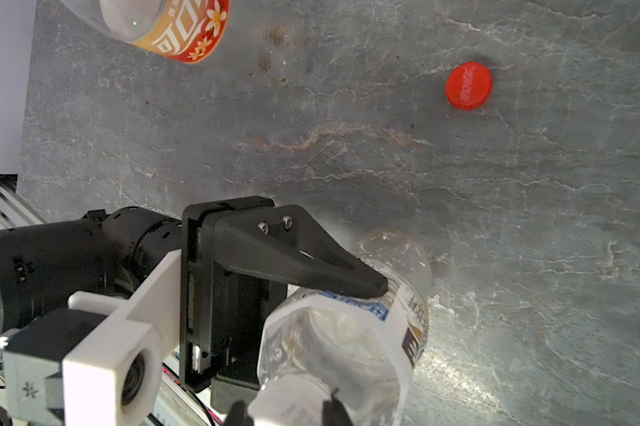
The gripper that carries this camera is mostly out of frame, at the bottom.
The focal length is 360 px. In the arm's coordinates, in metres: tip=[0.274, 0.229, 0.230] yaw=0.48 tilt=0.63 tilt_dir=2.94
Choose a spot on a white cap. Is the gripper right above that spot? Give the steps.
White cap: pixel (285, 410)
Where the gripper would land: (300, 407)
Error right in the picture ≈ -0.002 m
Error up in the picture ≈ 0.001 m
Picture right, in the arm's axes = (cos(yaw), sin(yaw)) = (cos(0.48), sin(0.48)) = (0.887, 0.462)
Picture up, in the arm's axes = (-sin(yaw), cos(yaw)) = (-0.462, 0.887)
Move = error right * picture right + error up * picture up = -0.002 * (0.887, 0.462) + 0.001 * (-0.462, 0.887) = (-0.002, 0.000) m
New position = tip + move = (0.274, 0.229) + (-0.002, 0.000) = (0.272, 0.229) m
Length of the move = sqrt((-0.002)^2 + 0.000^2) = 0.002 m
Lined up (within 0.02 m)? 0.002 < 0.02, so yes
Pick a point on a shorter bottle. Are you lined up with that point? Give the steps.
Shorter bottle: pixel (372, 350)
Where the gripper would land: (300, 407)
Error right in the picture ≈ 0.007 m
Error up in the picture ≈ 0.001 m
Picture right, in the arm's axes = (cos(yaw), sin(yaw)) = (cos(0.48), sin(0.48)) = (0.887, 0.462)
Picture up, in the arm's axes = (-sin(yaw), cos(yaw)) = (-0.462, 0.887)
Move = error right * picture right + error up * picture up = 0.007 * (0.887, 0.462) + 0.001 * (-0.462, 0.887) = (0.006, 0.004) m
New position = tip + move = (0.274, 0.229) + (0.006, 0.004) = (0.280, 0.233) m
Length of the move = sqrt(0.006^2 + 0.004^2) = 0.007 m
Lined up (within 0.02 m)? 0.007 < 0.02, so yes
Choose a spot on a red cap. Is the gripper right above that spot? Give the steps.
Red cap: pixel (469, 84)
Where the gripper would land: (300, 407)
Error right in the picture ≈ 0.027 m
Error up in the picture ≈ 0.123 m
Picture right, in the arm's axes = (cos(yaw), sin(yaw)) = (cos(0.48), sin(0.48)) = (0.887, 0.462)
Picture up, in the arm's axes = (-sin(yaw), cos(yaw)) = (-0.462, 0.887)
Move = error right * picture right + error up * picture up = 0.027 * (0.887, 0.462) + 0.123 * (-0.462, 0.887) = (-0.033, 0.122) m
New position = tip + move = (0.274, 0.229) + (-0.033, 0.122) = (0.241, 0.351) m
Length of the move = sqrt((-0.033)^2 + 0.122^2) = 0.126 m
Lined up (within 0.02 m)? 0.126 >= 0.02, so no
